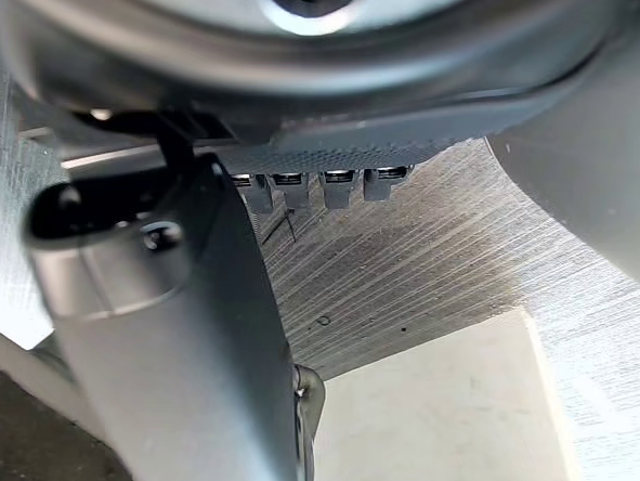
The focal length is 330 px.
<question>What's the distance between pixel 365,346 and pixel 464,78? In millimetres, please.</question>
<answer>About 1047mm, straight-line.</answer>
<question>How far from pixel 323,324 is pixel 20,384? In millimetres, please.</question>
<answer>Roughly 827mm.</answer>
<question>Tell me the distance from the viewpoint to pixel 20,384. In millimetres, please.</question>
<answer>About 243mm.</answer>
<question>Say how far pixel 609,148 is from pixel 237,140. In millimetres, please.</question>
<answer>Best guess: 77mm.</answer>
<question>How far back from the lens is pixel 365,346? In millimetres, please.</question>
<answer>The camera is 1025mm from pixel 365,346.</answer>
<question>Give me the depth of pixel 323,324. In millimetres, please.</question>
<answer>Around 1020mm.</answer>
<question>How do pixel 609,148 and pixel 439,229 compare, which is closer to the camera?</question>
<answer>That would be pixel 609,148.</answer>
